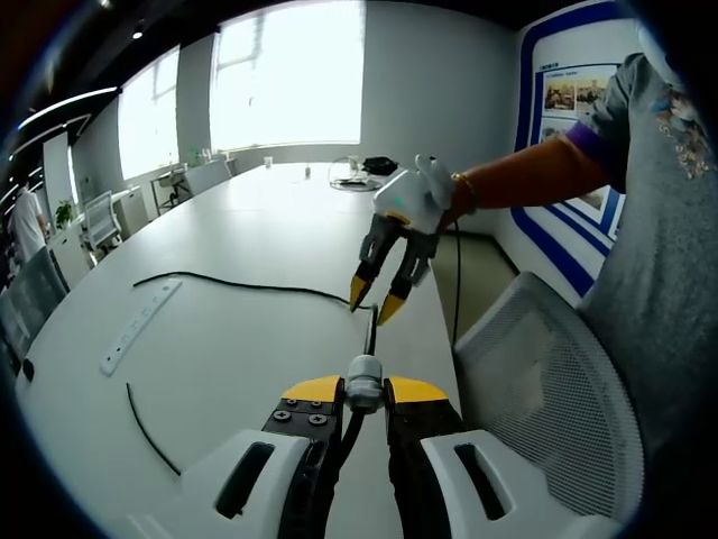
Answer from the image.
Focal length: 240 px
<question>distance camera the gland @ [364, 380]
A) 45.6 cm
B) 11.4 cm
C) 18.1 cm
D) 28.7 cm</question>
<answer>B</answer>
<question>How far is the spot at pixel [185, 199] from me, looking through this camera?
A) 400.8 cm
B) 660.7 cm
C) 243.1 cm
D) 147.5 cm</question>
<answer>C</answer>
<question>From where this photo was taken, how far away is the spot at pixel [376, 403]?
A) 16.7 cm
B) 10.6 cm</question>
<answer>B</answer>
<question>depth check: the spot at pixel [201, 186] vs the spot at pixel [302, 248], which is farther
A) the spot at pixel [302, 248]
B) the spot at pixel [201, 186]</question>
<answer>B</answer>
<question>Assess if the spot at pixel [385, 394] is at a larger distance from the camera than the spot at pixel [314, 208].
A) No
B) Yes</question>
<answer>A</answer>
